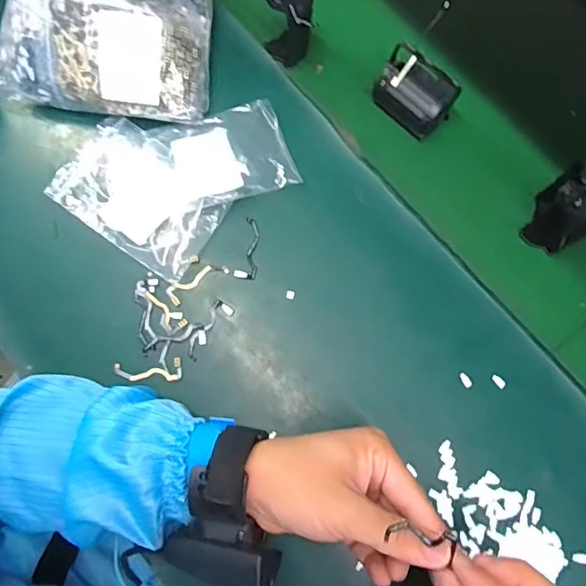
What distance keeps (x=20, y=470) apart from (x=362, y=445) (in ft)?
0.727

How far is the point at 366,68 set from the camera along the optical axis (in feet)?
1.619

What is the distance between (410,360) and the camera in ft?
1.356

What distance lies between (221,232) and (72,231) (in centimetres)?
13.1

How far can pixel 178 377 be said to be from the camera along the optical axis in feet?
1.346

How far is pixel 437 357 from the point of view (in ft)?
1.351

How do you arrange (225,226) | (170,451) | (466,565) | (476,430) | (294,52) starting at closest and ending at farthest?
1. (466,565)
2. (170,451)
3. (476,430)
4. (225,226)
5. (294,52)

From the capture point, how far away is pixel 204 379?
1.347 ft

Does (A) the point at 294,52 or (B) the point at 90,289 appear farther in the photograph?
(A) the point at 294,52

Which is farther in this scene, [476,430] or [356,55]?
[356,55]

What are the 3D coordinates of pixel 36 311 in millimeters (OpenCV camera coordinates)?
(-216, 15, 428)

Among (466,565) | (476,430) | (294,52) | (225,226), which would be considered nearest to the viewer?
(466,565)

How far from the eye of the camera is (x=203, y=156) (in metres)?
0.452

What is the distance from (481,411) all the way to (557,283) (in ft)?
0.441

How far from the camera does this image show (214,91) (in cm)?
47.2

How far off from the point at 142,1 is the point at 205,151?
13.8 cm

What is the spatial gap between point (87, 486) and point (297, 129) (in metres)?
0.330

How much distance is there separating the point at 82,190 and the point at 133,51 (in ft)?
0.413

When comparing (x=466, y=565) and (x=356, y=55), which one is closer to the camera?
(x=466, y=565)

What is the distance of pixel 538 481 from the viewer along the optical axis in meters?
0.389

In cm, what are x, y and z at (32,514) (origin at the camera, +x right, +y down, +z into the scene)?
(-17.1, 14.6, 33.5)

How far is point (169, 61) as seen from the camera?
17.20 inches

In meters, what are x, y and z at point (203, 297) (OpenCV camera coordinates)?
(-0.075, 0.004, 0.427)
